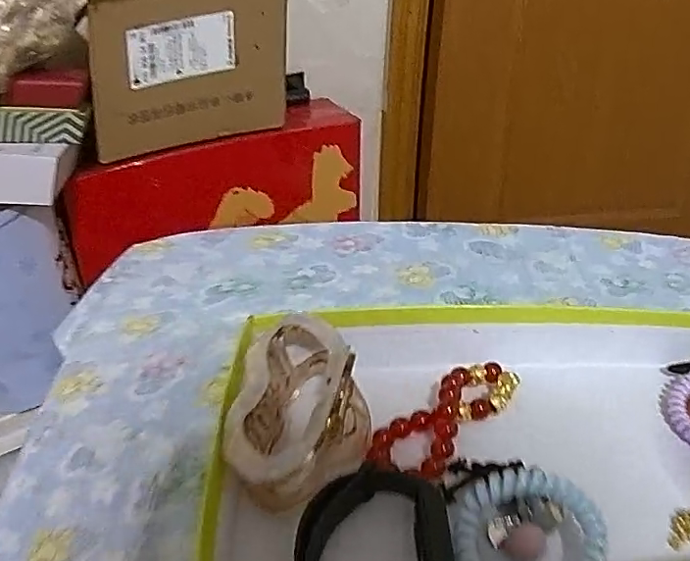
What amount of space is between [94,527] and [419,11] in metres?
0.880

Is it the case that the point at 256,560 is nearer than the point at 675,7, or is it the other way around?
the point at 256,560

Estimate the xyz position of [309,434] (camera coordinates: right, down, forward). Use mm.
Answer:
(-13, 54, 211)

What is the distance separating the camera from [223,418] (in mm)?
224

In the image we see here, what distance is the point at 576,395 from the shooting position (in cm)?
26.7

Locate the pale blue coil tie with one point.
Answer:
(530,530)

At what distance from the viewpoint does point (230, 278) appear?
0.385 metres

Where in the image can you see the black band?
[367, 530]

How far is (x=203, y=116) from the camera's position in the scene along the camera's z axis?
0.741 meters

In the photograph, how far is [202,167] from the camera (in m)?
0.754

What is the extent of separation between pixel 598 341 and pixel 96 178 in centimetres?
63.2

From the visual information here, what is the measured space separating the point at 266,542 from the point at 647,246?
0.357m

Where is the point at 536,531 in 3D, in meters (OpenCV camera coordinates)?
(0.066, 0.086, 0.188)

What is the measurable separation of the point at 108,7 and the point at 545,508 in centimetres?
70.5

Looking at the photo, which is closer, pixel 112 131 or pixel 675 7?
pixel 112 131

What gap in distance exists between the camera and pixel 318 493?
0.206 m

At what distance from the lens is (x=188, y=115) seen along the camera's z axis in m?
0.733

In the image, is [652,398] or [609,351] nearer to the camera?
[652,398]

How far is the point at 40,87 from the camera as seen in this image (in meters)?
0.611
